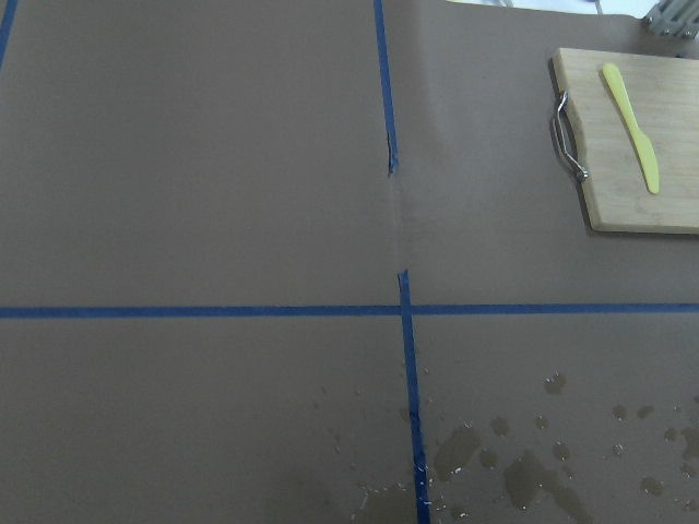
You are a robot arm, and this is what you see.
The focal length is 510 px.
Report the depth value at the spot at (308, 93). No need to be exact.
=> 55 cm
Report the depth value at the spot at (403, 368). No need to be exact.
=> 46 cm
Report the depth value at the spot at (676, 395). No need to be exact.
=> 49 cm
Report the depth value at the spot at (458, 254). No need to be exact.
=> 51 cm
Report the depth value at the spot at (36, 411). No need to be exact.
=> 40 cm
Report the depth value at the spot at (212, 35). No need to be exact.
=> 56 cm
How far away does the spot at (98, 18) sit from the point where this was shot? No need to be exact.
=> 54 cm
distance the spot at (36, 411) and the spot at (403, 368)
No need to be exact.
=> 30 cm
